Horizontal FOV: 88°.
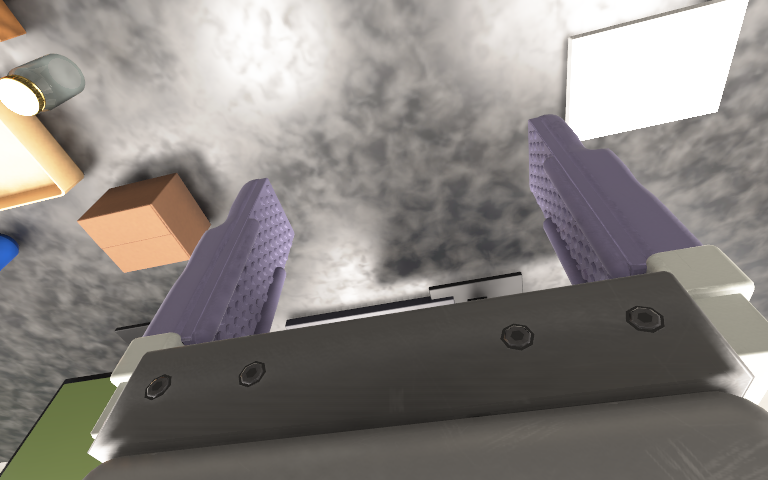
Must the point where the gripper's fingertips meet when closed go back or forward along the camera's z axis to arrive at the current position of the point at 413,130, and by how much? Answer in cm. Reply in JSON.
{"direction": "forward", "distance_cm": 50.3}

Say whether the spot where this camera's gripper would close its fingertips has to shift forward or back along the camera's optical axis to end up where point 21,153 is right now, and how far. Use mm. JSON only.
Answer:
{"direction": "forward", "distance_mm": 529}

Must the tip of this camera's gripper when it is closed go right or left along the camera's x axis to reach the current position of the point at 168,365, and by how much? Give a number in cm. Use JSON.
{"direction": "left", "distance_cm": 4.5}

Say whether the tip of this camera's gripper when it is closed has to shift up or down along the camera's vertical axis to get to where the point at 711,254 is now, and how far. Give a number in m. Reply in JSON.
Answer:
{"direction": "down", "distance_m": 0.025}

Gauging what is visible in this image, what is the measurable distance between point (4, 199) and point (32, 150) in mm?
179

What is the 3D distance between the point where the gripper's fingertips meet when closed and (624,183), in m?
0.08

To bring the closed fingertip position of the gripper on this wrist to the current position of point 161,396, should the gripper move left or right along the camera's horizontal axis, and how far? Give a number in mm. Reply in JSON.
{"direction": "left", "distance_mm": 43}

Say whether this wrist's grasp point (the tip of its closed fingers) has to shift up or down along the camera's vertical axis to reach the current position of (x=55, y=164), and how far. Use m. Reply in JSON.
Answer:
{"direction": "up", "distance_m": 0.102}

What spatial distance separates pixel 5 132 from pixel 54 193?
118 millimetres

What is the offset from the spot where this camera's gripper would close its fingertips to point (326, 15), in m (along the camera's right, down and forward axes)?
(-0.085, -0.287, 0.398)

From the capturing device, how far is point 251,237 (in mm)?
124

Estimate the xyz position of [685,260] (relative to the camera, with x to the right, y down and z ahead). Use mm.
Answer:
(55, 4, 73)

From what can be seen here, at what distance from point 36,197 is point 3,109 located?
0.15 meters

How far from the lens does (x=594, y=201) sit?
9.5cm

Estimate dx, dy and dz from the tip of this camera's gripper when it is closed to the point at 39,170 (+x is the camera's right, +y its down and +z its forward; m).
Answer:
(-0.610, -0.100, 0.549)

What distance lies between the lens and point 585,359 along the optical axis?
0.06m

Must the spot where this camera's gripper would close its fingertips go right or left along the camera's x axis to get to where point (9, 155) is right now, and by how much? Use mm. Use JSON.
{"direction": "left", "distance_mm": 645}

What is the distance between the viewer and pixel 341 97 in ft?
2.04

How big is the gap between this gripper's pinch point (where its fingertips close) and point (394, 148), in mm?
540

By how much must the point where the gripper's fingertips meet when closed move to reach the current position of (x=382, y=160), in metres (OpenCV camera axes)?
(-0.008, -0.115, 0.538)
